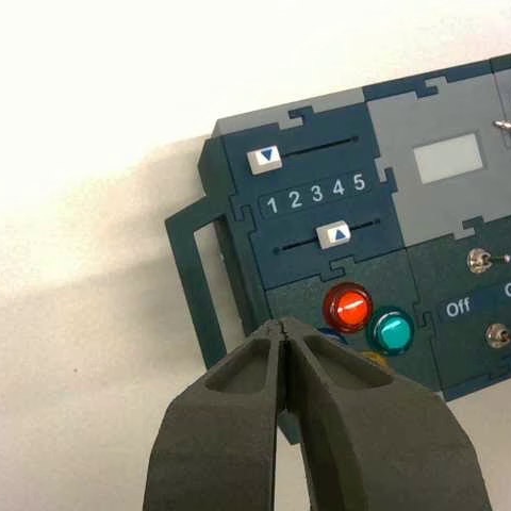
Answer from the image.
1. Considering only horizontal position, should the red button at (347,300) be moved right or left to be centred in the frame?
left
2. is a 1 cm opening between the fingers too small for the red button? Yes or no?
yes
